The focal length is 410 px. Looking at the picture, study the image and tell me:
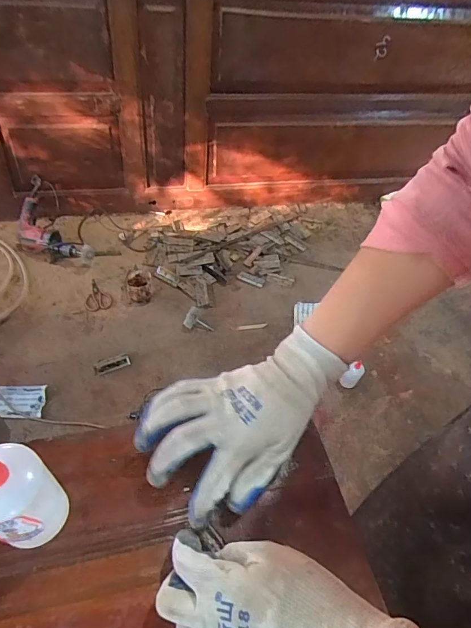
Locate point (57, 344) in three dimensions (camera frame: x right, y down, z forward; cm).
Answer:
(-59.8, 10.3, 135.8)

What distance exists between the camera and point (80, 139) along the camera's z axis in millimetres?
1653

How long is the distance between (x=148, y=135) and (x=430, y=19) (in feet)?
3.58

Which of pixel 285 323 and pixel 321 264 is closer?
pixel 285 323

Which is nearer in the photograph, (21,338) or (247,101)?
(21,338)

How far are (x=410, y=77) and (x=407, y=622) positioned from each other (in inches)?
76.12

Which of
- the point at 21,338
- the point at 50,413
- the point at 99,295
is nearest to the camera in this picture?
the point at 50,413

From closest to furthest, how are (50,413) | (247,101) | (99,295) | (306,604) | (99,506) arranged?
1. (306,604)
2. (99,506)
3. (50,413)
4. (99,295)
5. (247,101)

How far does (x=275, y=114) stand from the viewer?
175.2 cm

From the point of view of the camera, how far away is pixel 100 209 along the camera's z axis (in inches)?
72.39

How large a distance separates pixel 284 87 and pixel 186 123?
402 millimetres

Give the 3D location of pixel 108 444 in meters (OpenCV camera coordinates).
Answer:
(-0.118, 0.122, 0.371)

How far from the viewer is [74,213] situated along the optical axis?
71.61 inches

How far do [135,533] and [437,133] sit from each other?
2.17m

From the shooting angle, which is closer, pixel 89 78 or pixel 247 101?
pixel 89 78

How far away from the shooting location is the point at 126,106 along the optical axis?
63.66 inches

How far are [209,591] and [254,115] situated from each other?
1784 mm

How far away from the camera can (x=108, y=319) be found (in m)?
1.44

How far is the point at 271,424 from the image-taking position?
0.34 meters

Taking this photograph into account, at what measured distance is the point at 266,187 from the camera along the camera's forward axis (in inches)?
76.35

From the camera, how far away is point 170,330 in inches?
56.82

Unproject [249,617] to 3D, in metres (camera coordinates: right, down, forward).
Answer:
(0.009, 0.188, 0.239)

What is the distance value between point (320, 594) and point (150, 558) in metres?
0.16
